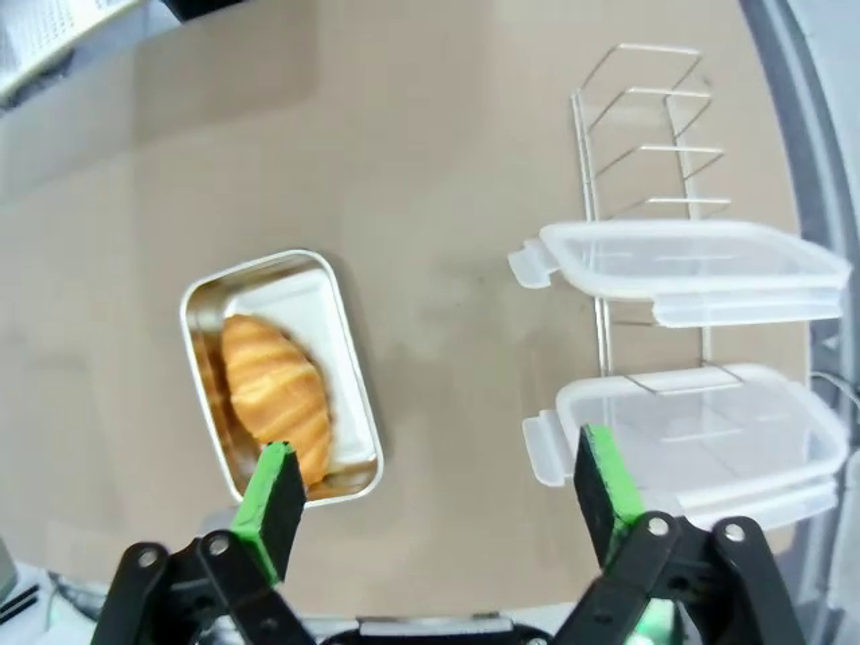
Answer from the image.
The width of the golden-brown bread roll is 70 mm.
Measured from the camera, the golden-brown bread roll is 346 mm away.
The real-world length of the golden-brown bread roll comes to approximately 133 mm.
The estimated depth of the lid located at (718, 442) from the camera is 265 mm.
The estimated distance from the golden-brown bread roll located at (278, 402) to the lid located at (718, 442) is 304 mm.
